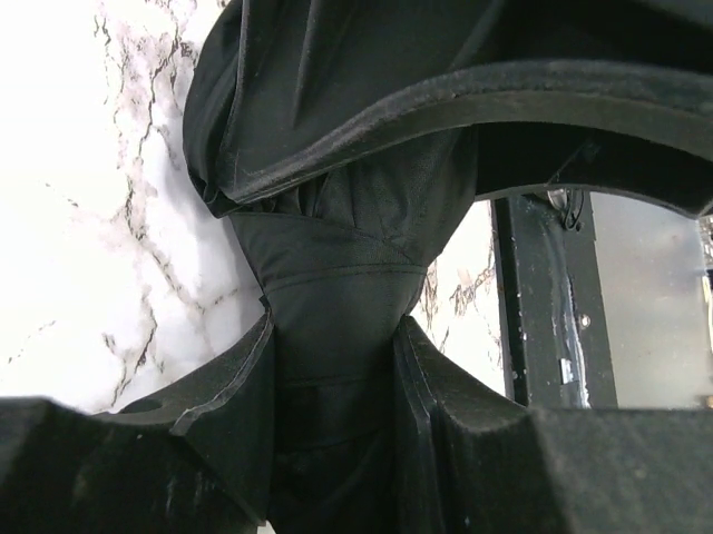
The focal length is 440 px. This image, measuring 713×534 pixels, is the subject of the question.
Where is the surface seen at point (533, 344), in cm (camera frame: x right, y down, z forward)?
(11.0, 4.6, 27.6)

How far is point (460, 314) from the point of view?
23.1 cm

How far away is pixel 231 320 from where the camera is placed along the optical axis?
0.147m

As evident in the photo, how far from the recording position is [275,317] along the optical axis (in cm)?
12.5

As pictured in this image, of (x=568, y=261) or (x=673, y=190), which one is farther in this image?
(x=568, y=261)

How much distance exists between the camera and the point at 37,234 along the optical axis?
11.5cm

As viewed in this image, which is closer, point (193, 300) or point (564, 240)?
point (193, 300)

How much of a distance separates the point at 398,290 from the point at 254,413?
2.04 inches

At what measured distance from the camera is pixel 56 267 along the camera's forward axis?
11.7cm

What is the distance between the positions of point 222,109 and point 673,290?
54.6 centimetres

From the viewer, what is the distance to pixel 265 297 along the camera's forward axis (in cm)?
13.8

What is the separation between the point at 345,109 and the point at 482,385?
0.209 ft

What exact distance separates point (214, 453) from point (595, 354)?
0.335m

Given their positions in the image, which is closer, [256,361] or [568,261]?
[256,361]

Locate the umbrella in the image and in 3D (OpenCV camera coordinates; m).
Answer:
(335, 267), at (-0.006, -0.001, 0.118)

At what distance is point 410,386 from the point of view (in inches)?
3.62

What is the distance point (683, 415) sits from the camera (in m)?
0.035

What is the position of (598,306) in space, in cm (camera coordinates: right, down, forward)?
(19.1, 2.7, 34.5)
